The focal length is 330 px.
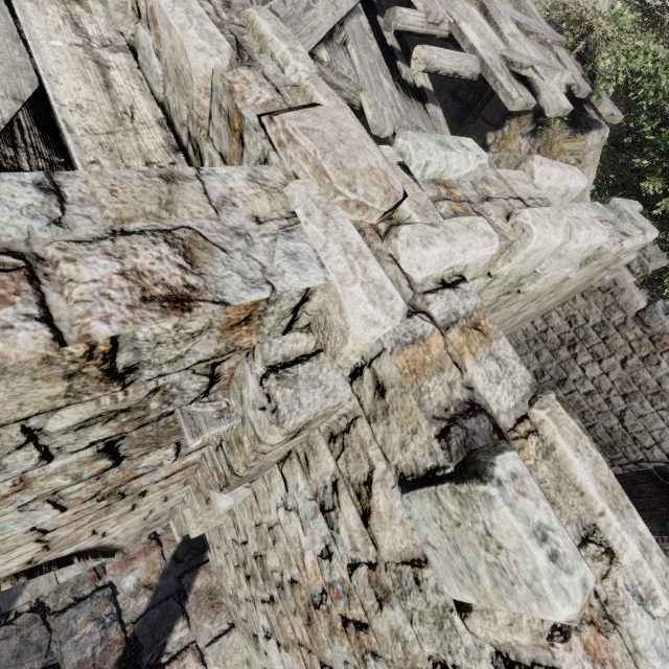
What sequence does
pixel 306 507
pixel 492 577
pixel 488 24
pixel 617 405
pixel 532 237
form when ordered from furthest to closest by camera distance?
pixel 617 405 → pixel 488 24 → pixel 306 507 → pixel 532 237 → pixel 492 577

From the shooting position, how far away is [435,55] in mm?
5078

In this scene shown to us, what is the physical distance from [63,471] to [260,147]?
161 centimetres

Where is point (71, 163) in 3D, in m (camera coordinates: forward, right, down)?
(1.84, -1.45, -0.94)

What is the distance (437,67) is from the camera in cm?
518

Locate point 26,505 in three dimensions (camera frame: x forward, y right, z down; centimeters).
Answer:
(148, -136, 76)

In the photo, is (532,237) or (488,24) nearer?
(532,237)

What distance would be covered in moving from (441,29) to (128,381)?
7.59 m

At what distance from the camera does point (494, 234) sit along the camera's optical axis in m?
1.61

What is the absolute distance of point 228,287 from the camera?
1.05m

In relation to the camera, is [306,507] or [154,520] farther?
[154,520]

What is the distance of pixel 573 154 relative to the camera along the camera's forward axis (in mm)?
8219

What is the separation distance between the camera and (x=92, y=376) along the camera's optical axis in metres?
0.95

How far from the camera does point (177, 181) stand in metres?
1.17

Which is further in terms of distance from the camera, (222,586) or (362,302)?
(222,586)

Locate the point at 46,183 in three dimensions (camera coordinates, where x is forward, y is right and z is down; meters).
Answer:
(0.99, -0.85, -0.45)

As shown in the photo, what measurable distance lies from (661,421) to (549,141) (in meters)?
7.46

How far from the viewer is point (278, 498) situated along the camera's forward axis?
2.45m

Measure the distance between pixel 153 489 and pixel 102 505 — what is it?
0.40m

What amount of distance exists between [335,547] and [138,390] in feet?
4.61

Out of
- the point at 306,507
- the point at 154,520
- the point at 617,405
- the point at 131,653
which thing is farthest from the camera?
the point at 617,405

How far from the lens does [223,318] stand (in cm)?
105

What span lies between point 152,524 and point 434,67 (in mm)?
7912
